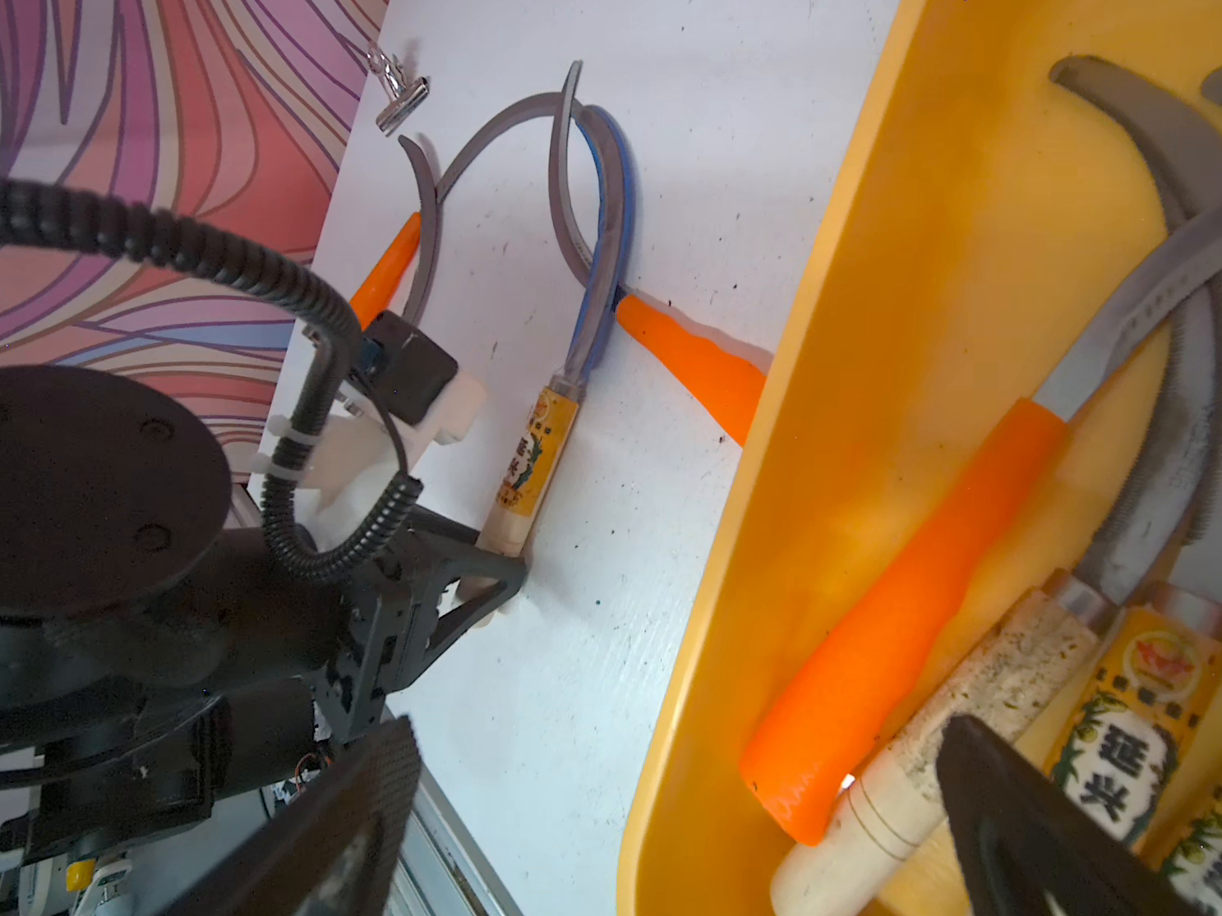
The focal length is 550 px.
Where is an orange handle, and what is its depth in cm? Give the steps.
Position in the image: (901, 626)
Opposite edges: (770, 814), (1028, 400)
Size in pixels = √((1028 − 770)² + (814 − 400)²) = 488 px
Real size ≈ 14.4 cm
Depth = focal length × real size / size in pixels = 550 × 14.4 / 488 = 16.2 cm
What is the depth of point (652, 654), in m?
0.256
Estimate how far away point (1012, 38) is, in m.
0.182
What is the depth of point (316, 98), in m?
0.534
